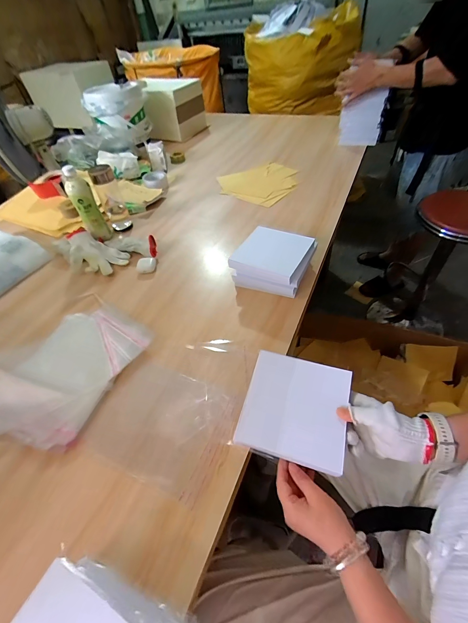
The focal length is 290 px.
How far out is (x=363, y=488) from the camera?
1.604 feet

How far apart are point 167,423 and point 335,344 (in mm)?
791

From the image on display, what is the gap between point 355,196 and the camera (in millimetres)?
2436

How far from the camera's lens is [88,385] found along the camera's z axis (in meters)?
0.532

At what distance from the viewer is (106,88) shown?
1214mm

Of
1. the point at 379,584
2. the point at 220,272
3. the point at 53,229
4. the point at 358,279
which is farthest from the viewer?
the point at 358,279

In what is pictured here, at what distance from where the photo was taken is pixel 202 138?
4.923 ft

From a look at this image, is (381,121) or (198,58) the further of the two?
(198,58)

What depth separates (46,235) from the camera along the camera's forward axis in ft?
3.132

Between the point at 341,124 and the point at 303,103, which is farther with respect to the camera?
the point at 303,103

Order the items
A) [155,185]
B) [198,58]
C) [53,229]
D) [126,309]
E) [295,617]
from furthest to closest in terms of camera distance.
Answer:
1. [198,58]
2. [155,185]
3. [53,229]
4. [126,309]
5. [295,617]

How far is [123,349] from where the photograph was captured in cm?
58.2

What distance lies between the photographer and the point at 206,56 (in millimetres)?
2143

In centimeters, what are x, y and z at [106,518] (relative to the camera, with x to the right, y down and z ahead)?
(-18.1, 29.4, 41.1)

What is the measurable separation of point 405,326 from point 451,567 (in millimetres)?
1388

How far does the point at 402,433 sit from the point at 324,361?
2.433 ft

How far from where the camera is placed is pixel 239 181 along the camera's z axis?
1.075m

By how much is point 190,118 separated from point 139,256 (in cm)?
112.3

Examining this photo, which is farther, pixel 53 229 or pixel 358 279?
pixel 358 279

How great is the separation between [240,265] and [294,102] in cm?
177.7

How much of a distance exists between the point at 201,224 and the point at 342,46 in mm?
1905

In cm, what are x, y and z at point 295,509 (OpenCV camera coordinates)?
(7.6, 24.6, 35.7)

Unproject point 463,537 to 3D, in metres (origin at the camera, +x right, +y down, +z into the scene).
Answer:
(0.211, 0.209, 0.266)
